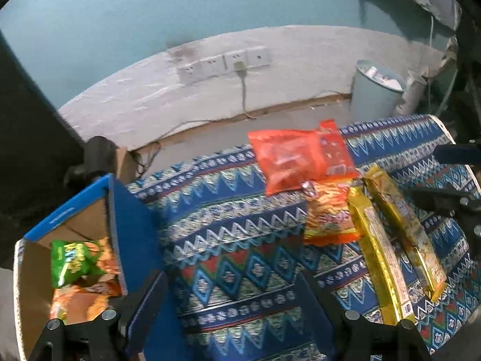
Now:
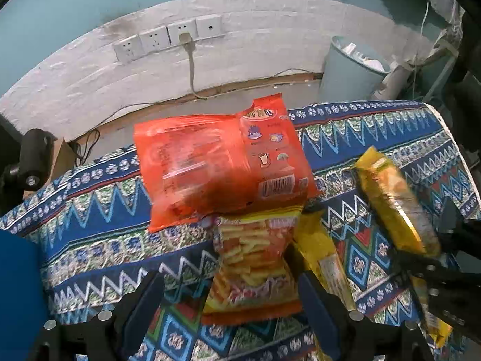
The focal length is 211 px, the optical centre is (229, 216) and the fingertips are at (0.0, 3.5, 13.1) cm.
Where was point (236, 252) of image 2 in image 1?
[324, 197]
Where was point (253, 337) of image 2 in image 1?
[330, 260]
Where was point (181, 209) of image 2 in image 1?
[287, 181]
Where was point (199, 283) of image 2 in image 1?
[297, 226]
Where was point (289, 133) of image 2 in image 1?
[340, 142]
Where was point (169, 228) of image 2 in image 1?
[276, 195]
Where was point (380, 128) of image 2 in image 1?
[394, 138]
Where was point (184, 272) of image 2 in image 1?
[287, 220]
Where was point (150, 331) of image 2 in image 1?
[268, 258]
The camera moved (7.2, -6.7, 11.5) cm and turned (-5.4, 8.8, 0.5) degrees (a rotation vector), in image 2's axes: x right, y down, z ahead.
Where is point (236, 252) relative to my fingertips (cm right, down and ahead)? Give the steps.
Match in image 1: (324, 197)
Lens distortion: small
Without the rotation = (324, 197) rotated by (5.4, -8.8, -0.5) degrees = (288, 178)
Shift in y = 178 - 252 = -74 px
Pixels from centre = 178 - 216 = -38 px
Depth = (focal length · move down - pixels from centre · move ahead) / shift = (211 · (-6.7) - (-38) · 11.5) / (-74) = (-1413.7 - (-437)) / (-74) = -976.7 / (-74) = 13.2 cm
Right of the camera = (x - centre x) · depth / focal length = (236 - 229) · 13.2 / 211 = 0.4 cm
Down from the camera = (y - centre y) · depth / focal length = (252 - 216) · 13.2 / 211 = 2.3 cm
Offset = (right, down, depth) - fingertips = (0.4, 2.3, 13.2) - (0.0, 3.5, 13.1) = (0.4, -1.2, 0.1) cm
Between the fingers? maybe
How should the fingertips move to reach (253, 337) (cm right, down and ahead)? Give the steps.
Match in image 1: (330, 260)
Lens distortion: too large to triangulate
Depth by eye ≈ 15.3 cm
Right of the camera ≈ 1.9 cm
Down from the camera ≈ 10.0 cm
Offset = (right, down, depth) - fingertips = (1.9, 10.0, 15.3) - (0.0, 3.5, 13.1) = (1.9, 6.5, 2.2) cm
Between the fingers? no
